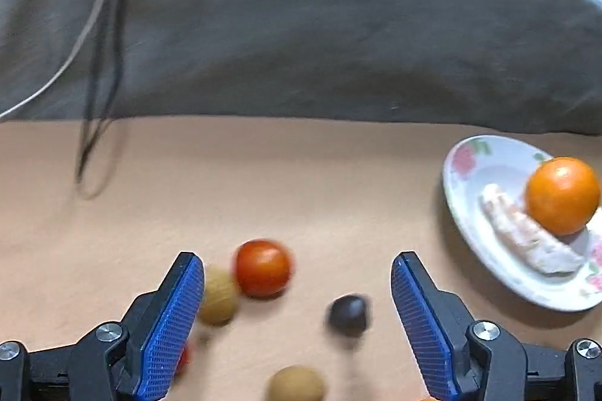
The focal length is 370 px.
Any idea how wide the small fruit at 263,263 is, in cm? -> 3.1 cm
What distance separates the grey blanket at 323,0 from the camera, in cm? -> 24.7 cm
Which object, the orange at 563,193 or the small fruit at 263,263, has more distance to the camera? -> the orange
